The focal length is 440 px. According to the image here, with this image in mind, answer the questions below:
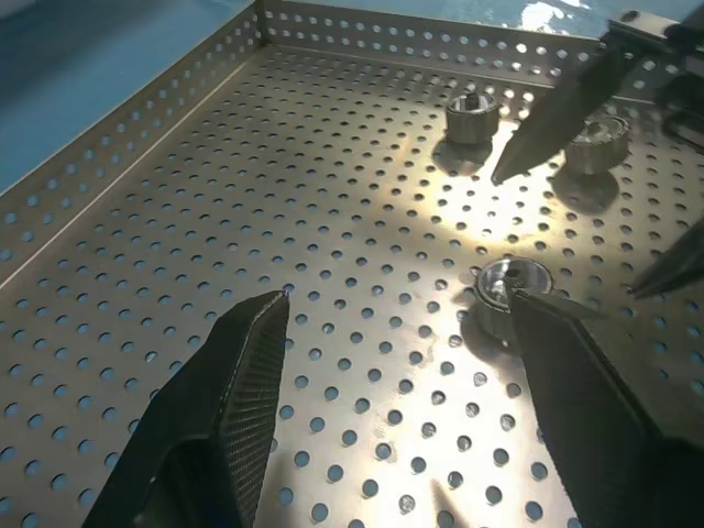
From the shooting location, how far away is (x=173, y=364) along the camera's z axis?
0.205 meters

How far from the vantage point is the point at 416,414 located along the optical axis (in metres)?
0.185

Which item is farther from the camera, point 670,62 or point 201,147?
point 201,147

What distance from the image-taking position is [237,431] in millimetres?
66

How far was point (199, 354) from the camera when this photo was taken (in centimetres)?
7.3

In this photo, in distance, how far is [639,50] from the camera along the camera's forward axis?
17.5 centimetres

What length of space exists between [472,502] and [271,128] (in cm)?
27.1

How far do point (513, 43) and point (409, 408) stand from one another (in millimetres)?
289

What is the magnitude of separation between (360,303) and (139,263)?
13.2cm

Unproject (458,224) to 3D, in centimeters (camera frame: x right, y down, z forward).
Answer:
(6.2, -2.4, 25.3)

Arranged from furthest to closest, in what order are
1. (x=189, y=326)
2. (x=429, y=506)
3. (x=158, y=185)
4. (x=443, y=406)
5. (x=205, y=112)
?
1. (x=205, y=112)
2. (x=158, y=185)
3. (x=189, y=326)
4. (x=443, y=406)
5. (x=429, y=506)

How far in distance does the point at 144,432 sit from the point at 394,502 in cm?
13.4

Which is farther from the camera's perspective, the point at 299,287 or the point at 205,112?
the point at 205,112

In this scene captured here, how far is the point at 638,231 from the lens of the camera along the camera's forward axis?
241 mm

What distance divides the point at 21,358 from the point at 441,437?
0.207 meters

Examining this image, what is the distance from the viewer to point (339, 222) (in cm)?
25.6

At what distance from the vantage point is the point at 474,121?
27.7 centimetres

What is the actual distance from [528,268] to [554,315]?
0.124 m

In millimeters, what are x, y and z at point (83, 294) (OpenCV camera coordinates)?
(-149, 16, 235)

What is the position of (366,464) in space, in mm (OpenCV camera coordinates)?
(6, 82, 176)

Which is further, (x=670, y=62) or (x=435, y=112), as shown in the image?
(x=435, y=112)

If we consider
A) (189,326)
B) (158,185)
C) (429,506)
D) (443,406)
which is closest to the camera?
(429,506)

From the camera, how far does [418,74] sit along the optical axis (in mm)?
361
